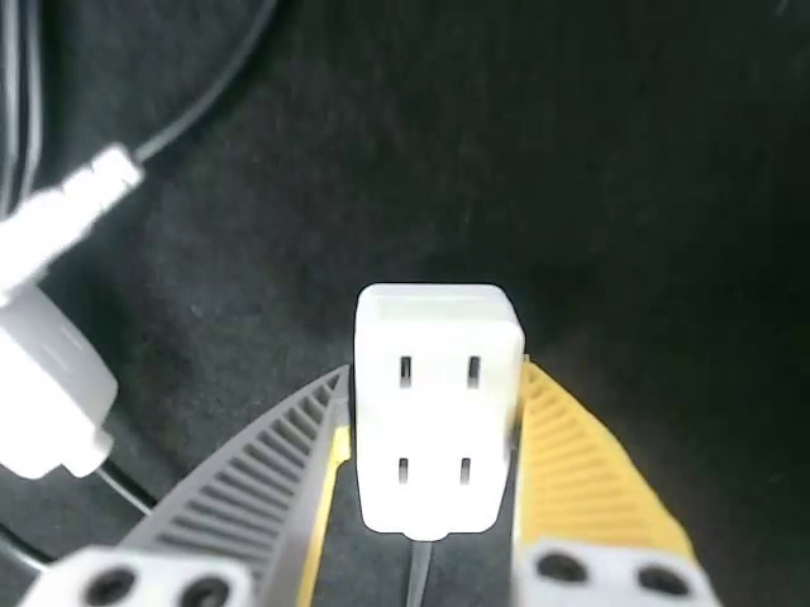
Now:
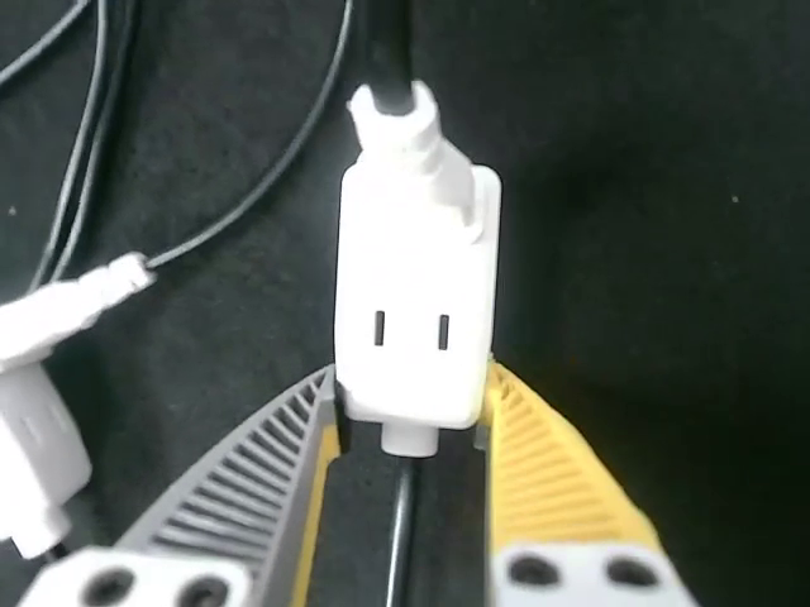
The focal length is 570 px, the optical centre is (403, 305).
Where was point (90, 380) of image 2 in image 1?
[95, 292]
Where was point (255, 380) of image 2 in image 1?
[277, 270]
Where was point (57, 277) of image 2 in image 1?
[30, 186]
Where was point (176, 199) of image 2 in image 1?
[146, 75]
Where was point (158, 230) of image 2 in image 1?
[135, 116]
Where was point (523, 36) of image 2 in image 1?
out of view
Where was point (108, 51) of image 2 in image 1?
out of view
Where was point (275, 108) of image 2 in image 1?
out of view
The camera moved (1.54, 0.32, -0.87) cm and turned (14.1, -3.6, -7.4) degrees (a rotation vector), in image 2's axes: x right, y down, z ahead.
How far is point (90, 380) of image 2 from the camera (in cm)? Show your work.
In image 1: (95, 292)
Lens distortion: small
With the camera's turn undone = (95, 292) rotated by (-14.1, 3.6, 7.4) degrees = (130, 395)
Parallax in x = 130 − 90 = 40 px
Pixels from centre = 130 − 403 = -273 px
Depth = (focal length × move right − pixels from centre × move ahead) ÷ parallax = (570 × 1.54 − (-273) × (-0.87)) ÷ 40 = (877.8 − 237.51) ÷ 40 = 640.29 ÷ 40 = 16.0 cm
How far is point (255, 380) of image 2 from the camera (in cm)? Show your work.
In image 1: (277, 270)
Lens distortion: small
With the camera's turn undone = (277, 270) rotated by (-14.1, 3.6, 7.4) degrees = (309, 397)
Parallax in x = 309 − 255 = 54 px
Pixels from centre = 309 − 403 = -94 px
Depth = (focal length × move right − pixels from centre × move ahead) ÷ parallax = (570 × 1.54 − (-94) × (-0.87)) ÷ 54 = (877.8 − 81.78) ÷ 54 = 796.02 ÷ 54 = 14.7 cm
